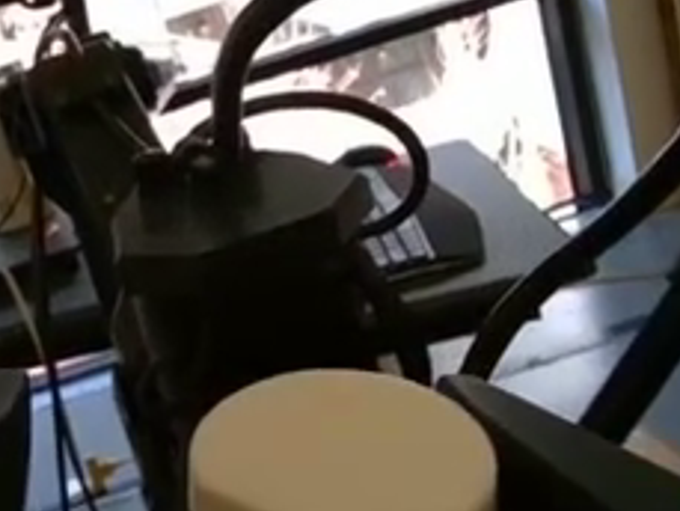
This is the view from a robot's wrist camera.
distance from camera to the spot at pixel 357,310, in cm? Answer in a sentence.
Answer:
The camera is 25.8 cm from the spot at pixel 357,310.
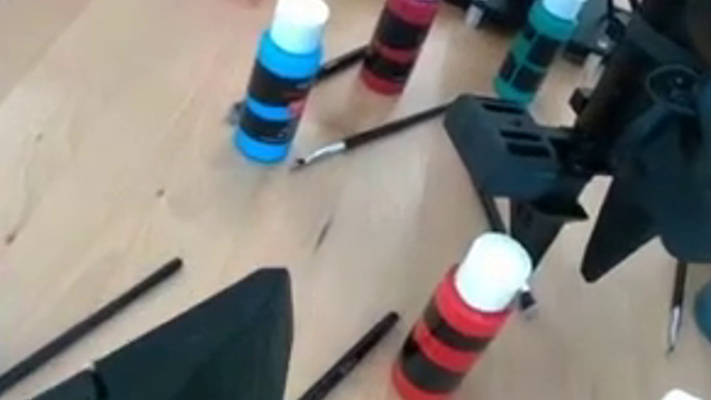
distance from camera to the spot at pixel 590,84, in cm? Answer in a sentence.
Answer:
The camera is 62.9 cm from the spot at pixel 590,84.
